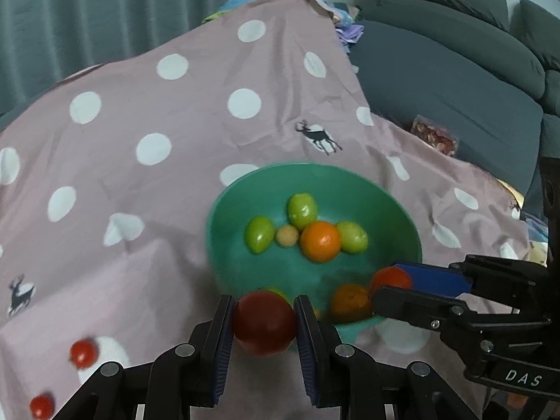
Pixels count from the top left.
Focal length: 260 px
To grasp the large dark red round tomato near <264, 318>, the gripper must open about 2.7 cm.
The real-world width of the bright orange citrus fruit near <319, 238> is close to 4.6 cm.
From where the picture was taken, the green bowl near <344, 197> is about 30.3 cm away.
In the comparison between the large dark red round tomato near <264, 318> and the bright orange citrus fruit near <319, 238>, the closer to the camera is the large dark red round tomato.
